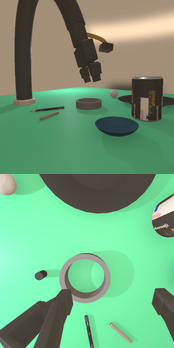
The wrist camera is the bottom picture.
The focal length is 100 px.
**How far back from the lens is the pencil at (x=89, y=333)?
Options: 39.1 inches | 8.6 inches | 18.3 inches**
8.6 inches

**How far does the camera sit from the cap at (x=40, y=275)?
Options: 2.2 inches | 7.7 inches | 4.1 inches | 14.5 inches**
7.7 inches

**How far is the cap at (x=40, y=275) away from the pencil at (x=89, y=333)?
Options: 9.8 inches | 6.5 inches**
6.5 inches

